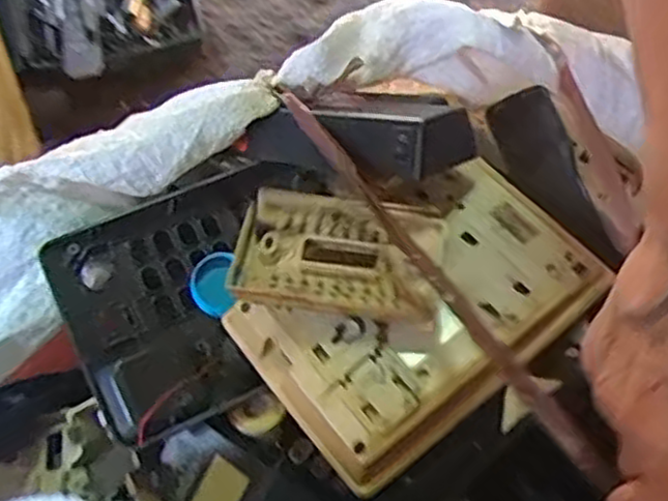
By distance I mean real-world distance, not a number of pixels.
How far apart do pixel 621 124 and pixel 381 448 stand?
0.25 metres

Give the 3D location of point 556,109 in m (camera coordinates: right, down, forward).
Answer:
(0.142, -0.090, 0.492)

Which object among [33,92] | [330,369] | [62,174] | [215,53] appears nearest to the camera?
[330,369]

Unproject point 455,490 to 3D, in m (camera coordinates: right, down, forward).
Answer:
(0.065, 0.129, 0.416)

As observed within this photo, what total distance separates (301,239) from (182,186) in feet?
0.33

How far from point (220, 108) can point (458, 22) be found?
0.16m

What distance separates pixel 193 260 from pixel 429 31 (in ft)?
0.69

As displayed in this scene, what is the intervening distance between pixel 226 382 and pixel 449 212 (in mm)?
172

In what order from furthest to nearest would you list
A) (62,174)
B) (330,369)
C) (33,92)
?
(33,92)
(62,174)
(330,369)

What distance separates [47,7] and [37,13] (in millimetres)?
57

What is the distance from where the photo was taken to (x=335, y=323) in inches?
17.53

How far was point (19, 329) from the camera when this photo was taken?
0.47 metres

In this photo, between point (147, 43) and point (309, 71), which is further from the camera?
point (147, 43)

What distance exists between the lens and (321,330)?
1.457 feet

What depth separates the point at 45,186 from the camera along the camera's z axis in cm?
49.6

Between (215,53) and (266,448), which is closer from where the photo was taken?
(266,448)

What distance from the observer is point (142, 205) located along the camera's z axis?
19.95 inches

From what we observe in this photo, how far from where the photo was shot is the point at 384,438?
418mm

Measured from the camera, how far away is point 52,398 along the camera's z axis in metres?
0.51

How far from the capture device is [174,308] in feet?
1.61

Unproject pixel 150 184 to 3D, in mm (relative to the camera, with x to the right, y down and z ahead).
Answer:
(-118, -42, 503)

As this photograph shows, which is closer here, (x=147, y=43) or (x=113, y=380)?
(x=113, y=380)

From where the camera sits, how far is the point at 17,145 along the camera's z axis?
0.90 m
